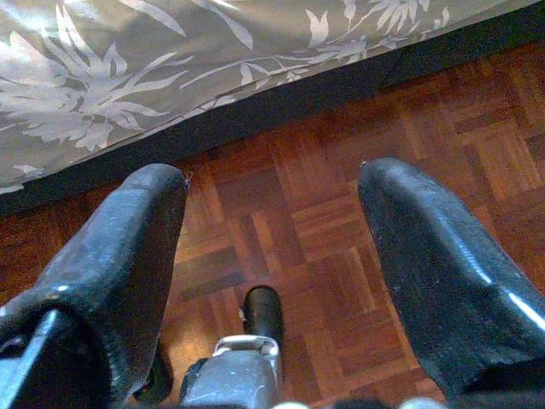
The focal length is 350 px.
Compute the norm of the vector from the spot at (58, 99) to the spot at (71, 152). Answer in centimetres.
12 centimetres
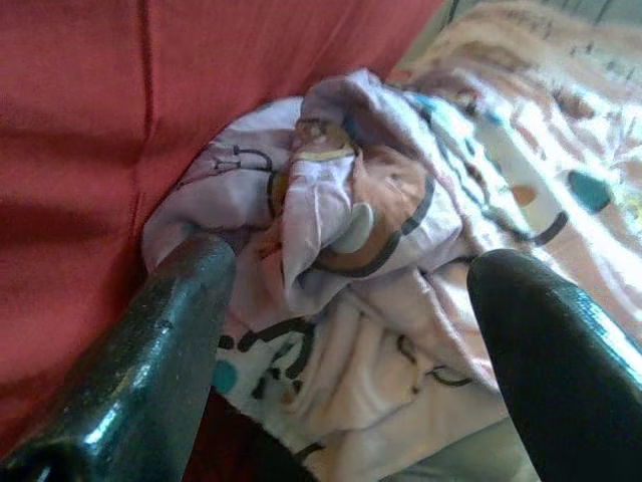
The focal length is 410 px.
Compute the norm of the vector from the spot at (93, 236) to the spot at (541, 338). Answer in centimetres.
23 centimetres
